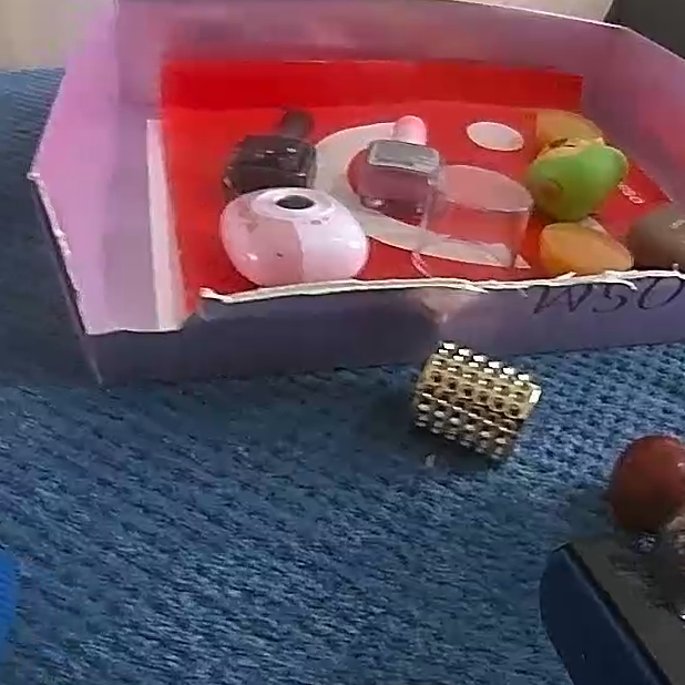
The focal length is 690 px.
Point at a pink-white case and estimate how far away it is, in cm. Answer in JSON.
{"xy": [294, 237], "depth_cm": 21.0}
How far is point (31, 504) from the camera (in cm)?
16.0
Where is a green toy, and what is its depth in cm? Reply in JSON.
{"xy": [576, 179], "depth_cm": 26.5}
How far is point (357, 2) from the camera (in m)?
0.328
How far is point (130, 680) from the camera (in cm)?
12.8
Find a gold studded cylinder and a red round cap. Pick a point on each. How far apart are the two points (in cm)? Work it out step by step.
Gold studded cylinder: at (474, 406), depth ≈ 17.0 cm
Red round cap: at (653, 482), depth ≈ 15.4 cm
Gap across the image ≈ 5.0 cm
Depth gap = 17.0 − 15.4 = 1.6 cm
Straight-line distance = √(gap across the image² + depth gap²) = √(5.0² + 1.6²) = 5.2 cm
